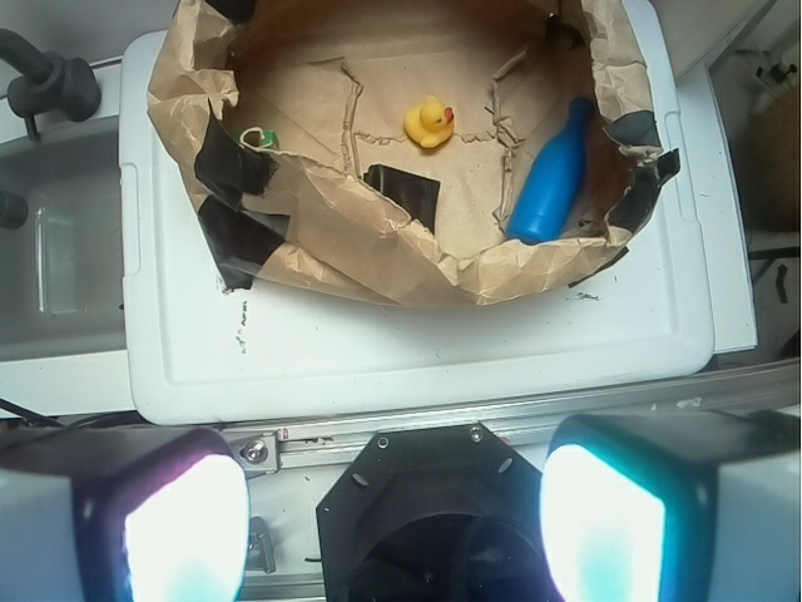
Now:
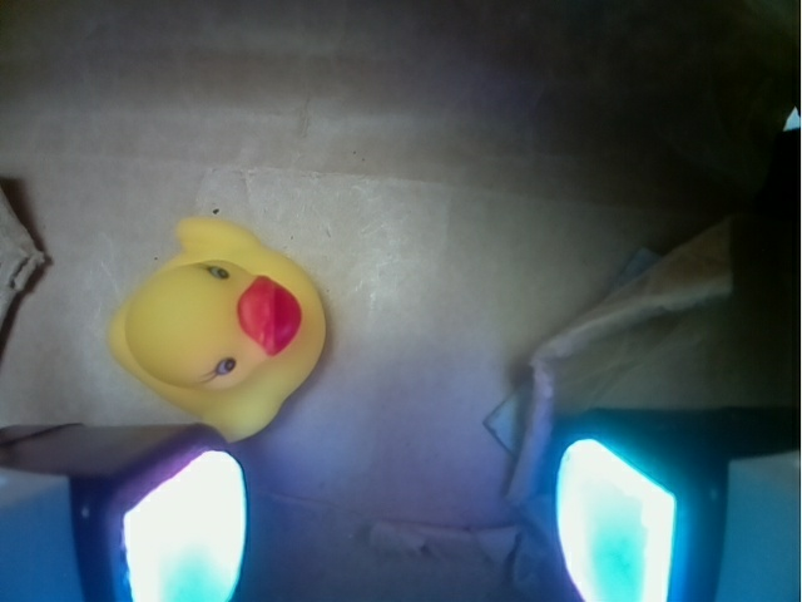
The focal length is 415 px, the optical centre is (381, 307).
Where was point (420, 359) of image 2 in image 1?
[465, 93]
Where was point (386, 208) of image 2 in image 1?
[449, 59]
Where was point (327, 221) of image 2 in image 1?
[435, 65]
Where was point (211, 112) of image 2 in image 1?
[398, 42]
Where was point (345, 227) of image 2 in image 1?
[439, 65]
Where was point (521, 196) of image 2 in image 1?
[483, 50]
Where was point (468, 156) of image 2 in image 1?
[467, 42]
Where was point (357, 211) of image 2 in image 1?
[442, 61]
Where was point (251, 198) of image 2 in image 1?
[414, 62]
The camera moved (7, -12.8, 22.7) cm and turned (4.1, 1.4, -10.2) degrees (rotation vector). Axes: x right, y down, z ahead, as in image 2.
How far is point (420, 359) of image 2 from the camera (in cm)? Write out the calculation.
Same point in image 1: (465, 93)
Lens distortion: small
With the camera's turn undone = (465, 93) rotated by (-4.1, -1.4, 10.2) degrees = (485, 147)
Shift in y = 147 - 359 = -212 px
Pixels from centre = 147 - 307 = -160 px
Depth = (focal length · move down - pixels from centre · move ahead) / shift = (415 · (-12.8) - (-160) · 22.7) / (-212) = (-5312 - (-3632)) / (-212) = -1680 / (-212) = 7.9 cm
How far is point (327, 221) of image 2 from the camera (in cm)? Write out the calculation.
Same point in image 1: (435, 65)
Lens distortion: small
With the camera's turn undone = (435, 65) rotated by (-4.1, -1.4, 10.2) degrees = (461, 116)
Shift in x = 461 - 327 = 134 px
Pixels from centre = 461 - 381 = 80 px
Depth = (focal length · move right - pixels from centre · move ahead) / shift = (415 · 7 - 80 · 22.7) / 134 = (2905 - 1816) / 134 = 1089 / 134 = 8.1 cm
